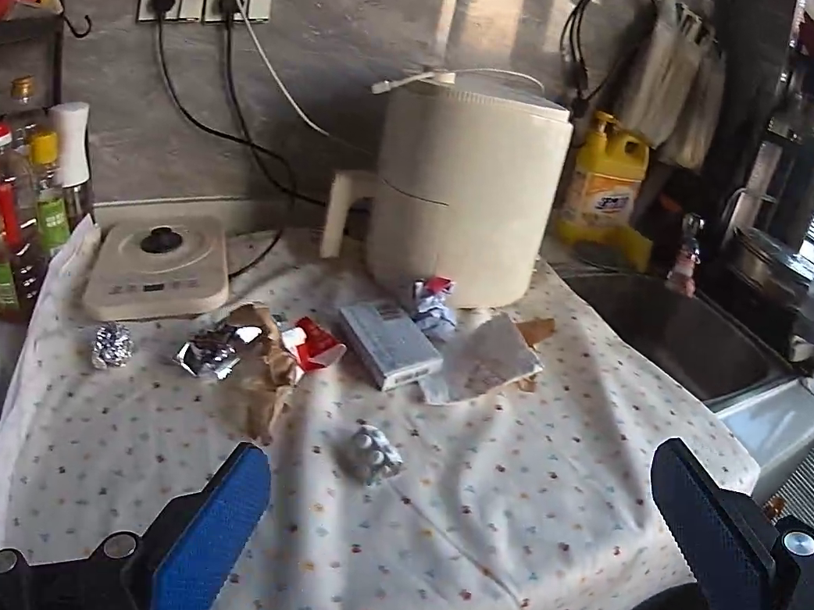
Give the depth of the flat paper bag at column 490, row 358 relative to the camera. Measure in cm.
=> Close to 46.3 centimetres.
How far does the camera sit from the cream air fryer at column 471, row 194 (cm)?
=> Maybe 49.5 centimetres.
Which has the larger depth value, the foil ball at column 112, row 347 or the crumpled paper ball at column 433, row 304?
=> the crumpled paper ball
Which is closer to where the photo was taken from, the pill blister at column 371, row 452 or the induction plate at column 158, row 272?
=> The pill blister.
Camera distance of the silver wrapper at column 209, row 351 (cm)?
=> Close to 38.3 centimetres.
